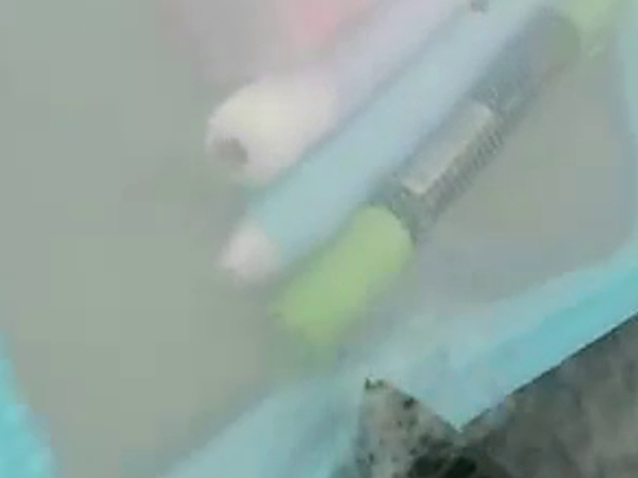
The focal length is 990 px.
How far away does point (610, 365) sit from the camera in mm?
215

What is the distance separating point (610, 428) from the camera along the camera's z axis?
213 millimetres

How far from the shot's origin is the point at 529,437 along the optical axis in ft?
0.686

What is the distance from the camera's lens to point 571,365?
213mm
